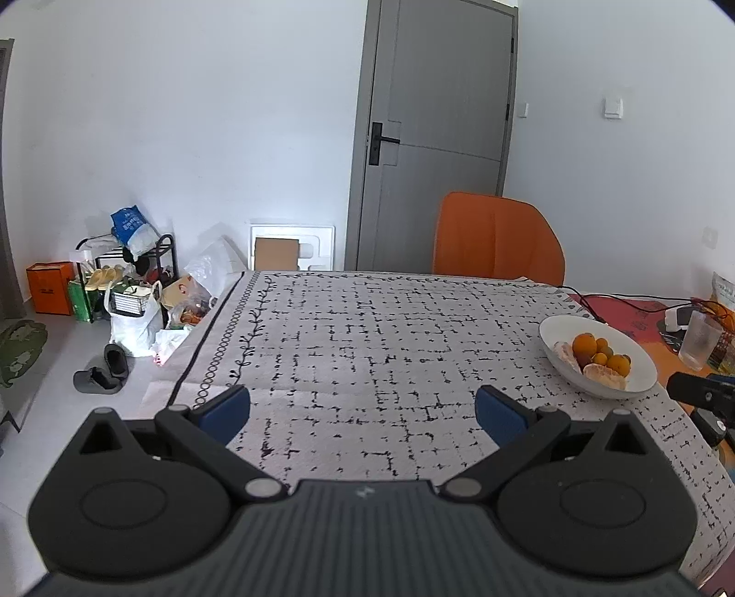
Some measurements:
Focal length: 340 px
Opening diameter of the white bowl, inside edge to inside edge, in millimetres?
189 millimeters

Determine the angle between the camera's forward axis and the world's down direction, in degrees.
65 deg

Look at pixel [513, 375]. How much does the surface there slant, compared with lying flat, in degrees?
0 deg

